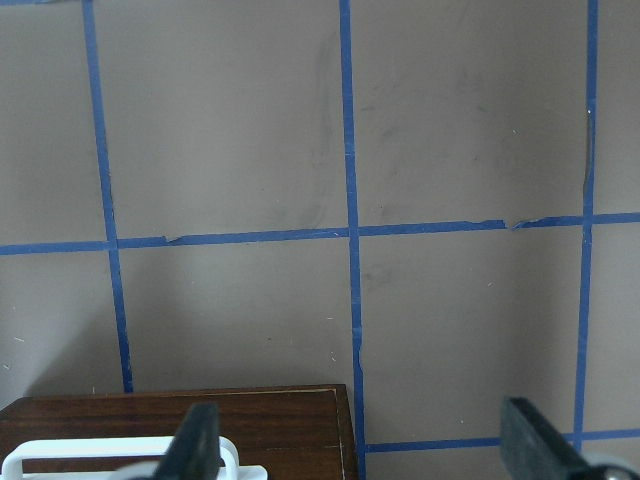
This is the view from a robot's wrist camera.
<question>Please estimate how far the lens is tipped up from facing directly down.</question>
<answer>9°</answer>
